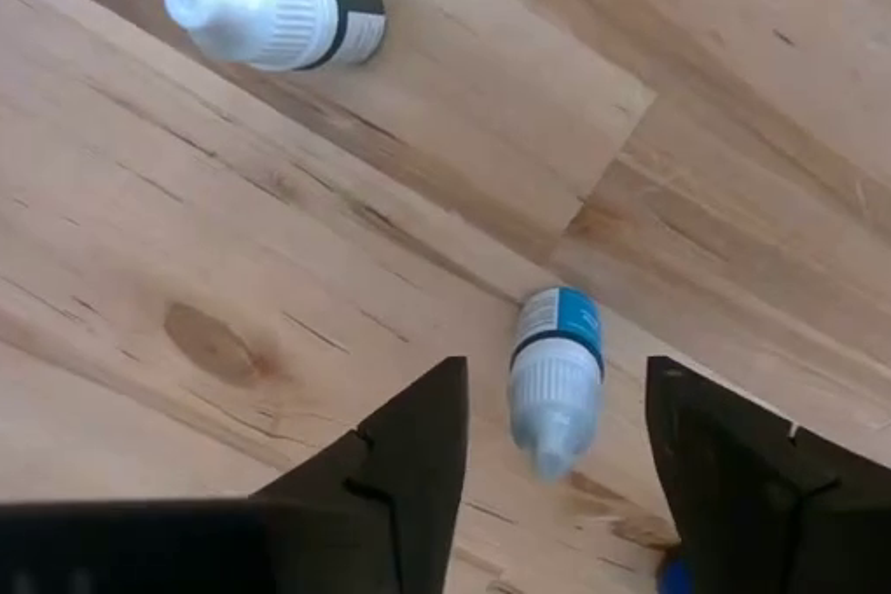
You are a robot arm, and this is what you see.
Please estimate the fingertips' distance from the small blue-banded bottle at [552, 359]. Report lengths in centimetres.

0.9 centimetres

